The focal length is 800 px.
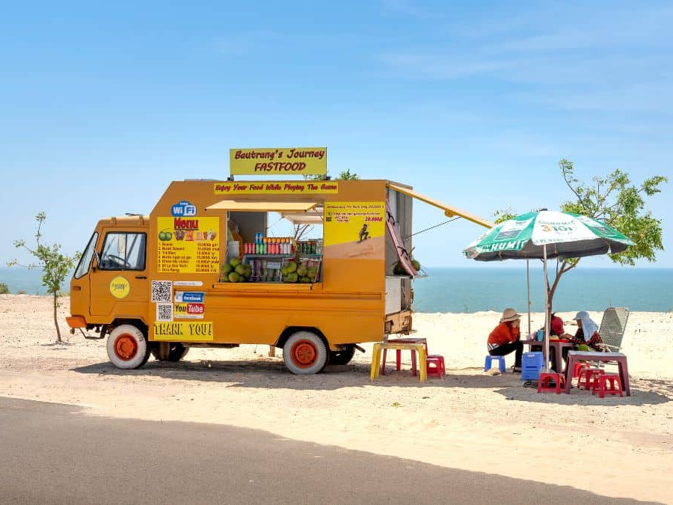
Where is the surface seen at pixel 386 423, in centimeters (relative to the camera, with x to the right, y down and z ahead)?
(56, 192, 891)

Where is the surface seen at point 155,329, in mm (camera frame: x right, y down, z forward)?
(-3034, 1292, 13522)

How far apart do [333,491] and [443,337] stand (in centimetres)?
1351

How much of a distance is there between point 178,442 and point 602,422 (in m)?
4.67

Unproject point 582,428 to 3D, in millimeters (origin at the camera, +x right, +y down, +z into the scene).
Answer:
(2697, 1925, 8576)

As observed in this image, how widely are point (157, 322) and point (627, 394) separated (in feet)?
24.8

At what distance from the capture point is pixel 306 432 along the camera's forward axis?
8.55 m

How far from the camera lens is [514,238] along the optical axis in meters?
11.0

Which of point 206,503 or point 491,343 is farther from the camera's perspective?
point 491,343

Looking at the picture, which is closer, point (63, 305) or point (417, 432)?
point (417, 432)

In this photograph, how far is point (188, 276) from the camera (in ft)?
43.6

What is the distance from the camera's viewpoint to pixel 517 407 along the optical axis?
9.81 metres

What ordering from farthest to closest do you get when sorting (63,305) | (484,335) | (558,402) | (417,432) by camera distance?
(63,305), (484,335), (558,402), (417,432)

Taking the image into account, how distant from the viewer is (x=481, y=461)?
23.4 ft

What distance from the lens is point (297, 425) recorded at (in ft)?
29.3

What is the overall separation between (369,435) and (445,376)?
15.3 feet

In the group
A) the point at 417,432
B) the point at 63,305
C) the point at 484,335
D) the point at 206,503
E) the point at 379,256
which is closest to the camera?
the point at 206,503

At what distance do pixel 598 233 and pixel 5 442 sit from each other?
767cm

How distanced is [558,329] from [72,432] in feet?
24.9

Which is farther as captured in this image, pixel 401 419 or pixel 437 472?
pixel 401 419

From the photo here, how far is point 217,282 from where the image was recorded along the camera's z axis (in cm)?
1315

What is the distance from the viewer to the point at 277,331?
12892 mm

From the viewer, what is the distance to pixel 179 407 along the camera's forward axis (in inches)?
398
